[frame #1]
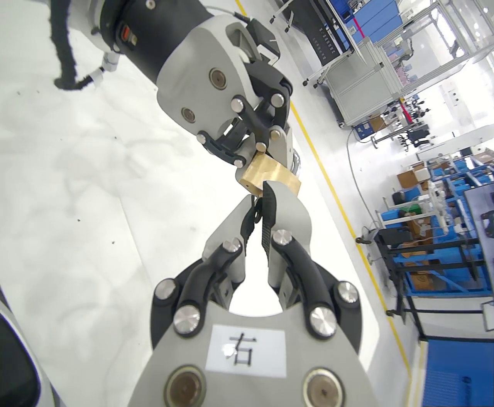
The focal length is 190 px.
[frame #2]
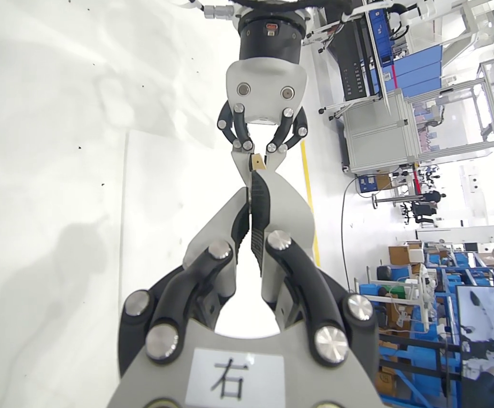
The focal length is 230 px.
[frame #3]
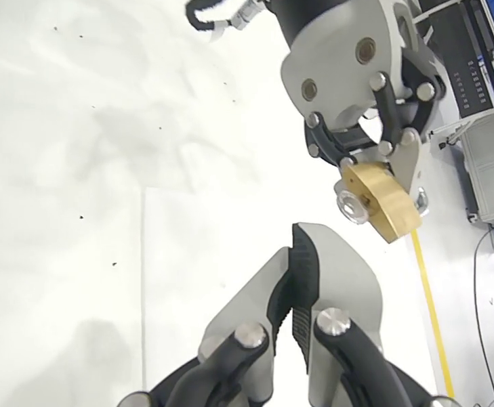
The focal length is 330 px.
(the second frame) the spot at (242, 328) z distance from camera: 0.4 m
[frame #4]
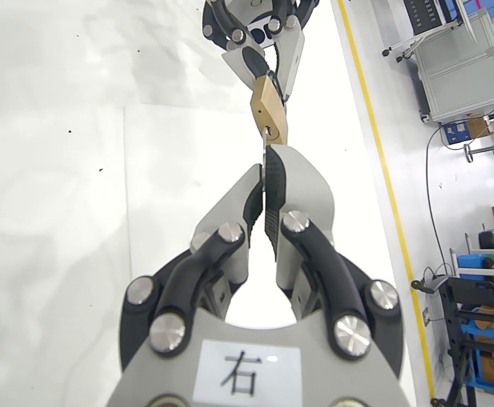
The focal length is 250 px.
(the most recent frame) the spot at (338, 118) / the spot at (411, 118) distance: 2.5 m
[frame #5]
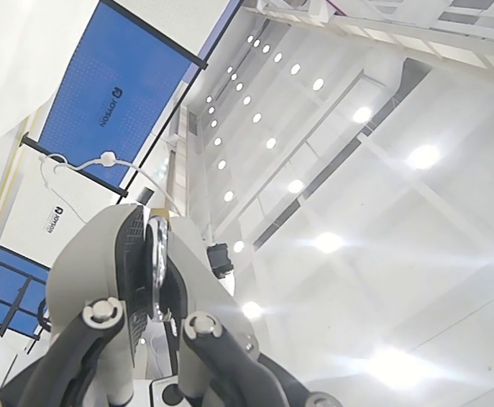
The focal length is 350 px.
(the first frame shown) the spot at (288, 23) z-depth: 2.7 m
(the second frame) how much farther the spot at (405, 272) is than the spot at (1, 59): 3.7 m
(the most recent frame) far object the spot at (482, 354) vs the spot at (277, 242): the spot at (277, 242)
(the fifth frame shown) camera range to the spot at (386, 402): 7.0 m
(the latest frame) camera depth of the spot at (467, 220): 7.4 m
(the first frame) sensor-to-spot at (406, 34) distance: 2.1 m
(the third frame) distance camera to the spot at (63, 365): 0.2 m
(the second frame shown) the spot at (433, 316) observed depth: 2.6 m
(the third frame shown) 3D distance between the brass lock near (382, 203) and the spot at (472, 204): 3.4 m
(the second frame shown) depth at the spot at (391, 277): 3.9 m
